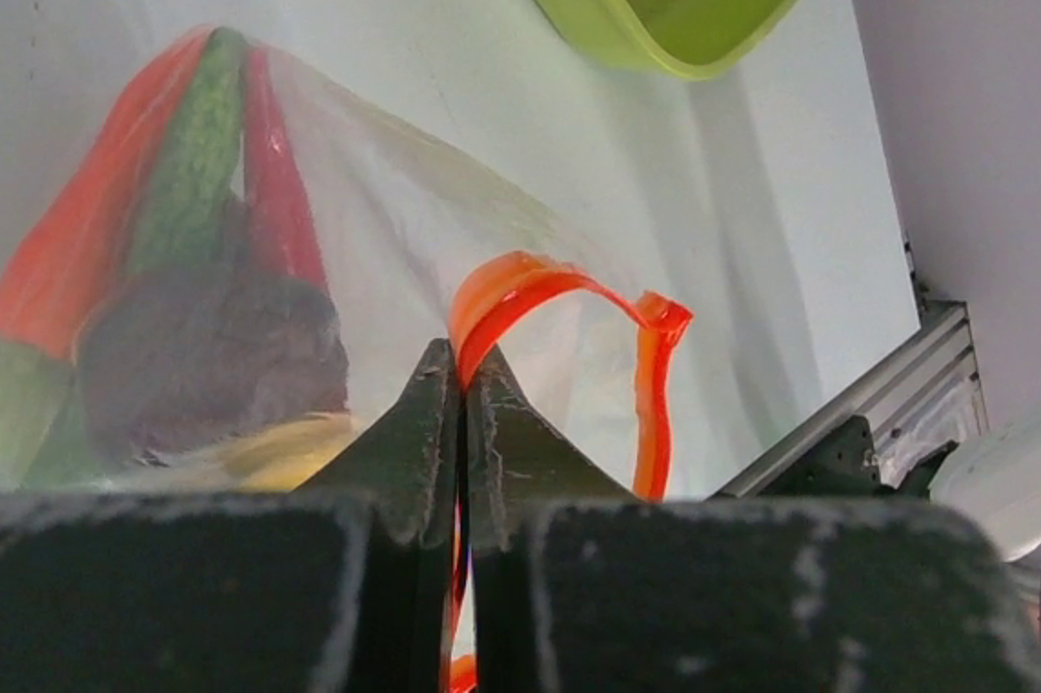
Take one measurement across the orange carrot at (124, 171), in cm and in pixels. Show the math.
Physical span: about 15.6 cm
Edges: (18, 341), (207, 41)
Span in the image = sqrt((207 - 18)^2 + (341 - 41)^2) = 355 px
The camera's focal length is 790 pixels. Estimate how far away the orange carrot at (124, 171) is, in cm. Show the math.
Depth = focal length * physical span / span in the image = 790 * 15.6 / 355 = 34.7 cm
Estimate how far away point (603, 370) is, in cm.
50.4
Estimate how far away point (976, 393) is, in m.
0.790
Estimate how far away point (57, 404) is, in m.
0.330
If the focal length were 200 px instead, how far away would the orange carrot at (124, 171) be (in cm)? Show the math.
Depth = focal length * physical span / span in the image = 200 * 15.6 / 355 = 8.8 cm
